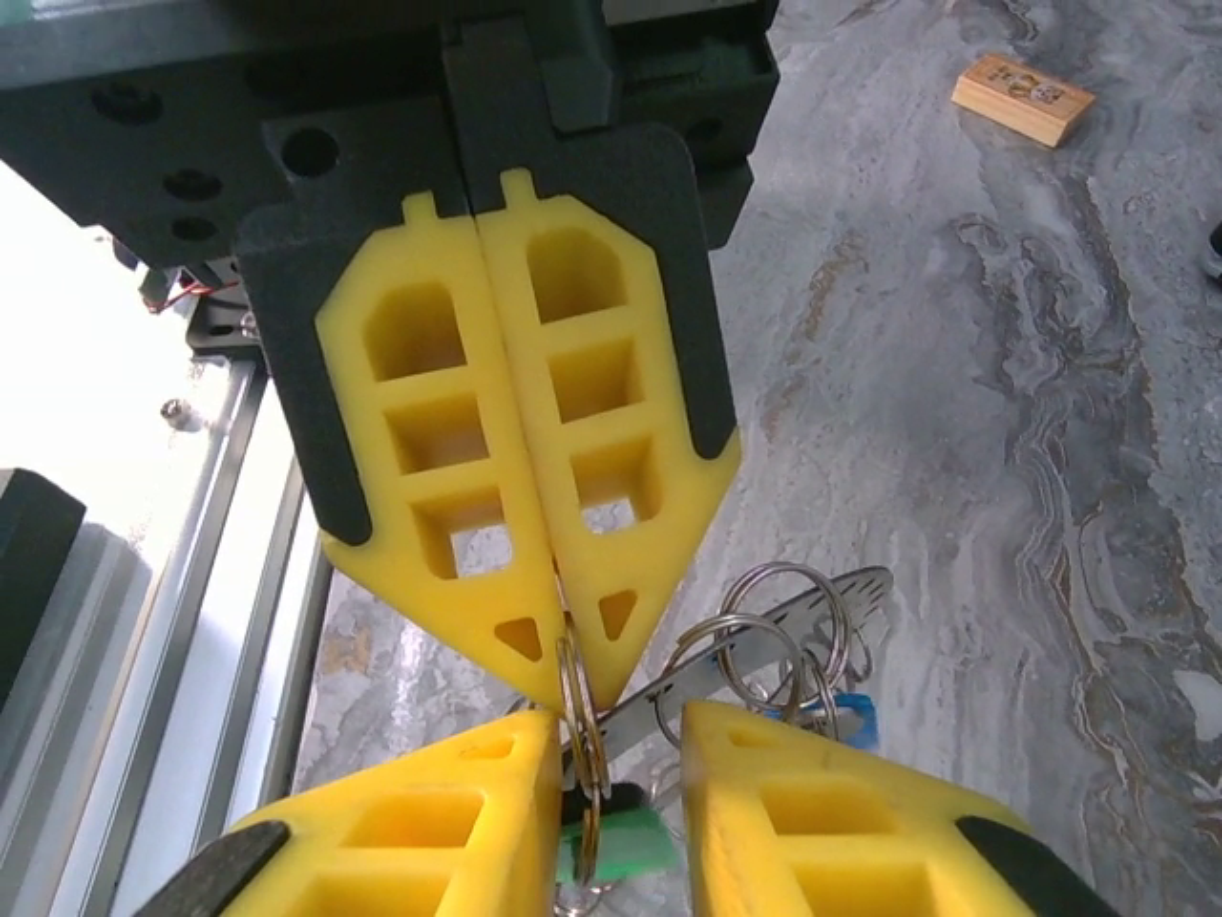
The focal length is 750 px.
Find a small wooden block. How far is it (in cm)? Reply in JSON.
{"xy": [1026, 98], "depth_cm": 36.8}
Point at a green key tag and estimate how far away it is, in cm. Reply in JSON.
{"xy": [625, 841], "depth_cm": 9.6}
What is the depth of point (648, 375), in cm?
8.8
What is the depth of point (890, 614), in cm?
25.2
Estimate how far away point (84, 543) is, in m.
0.287
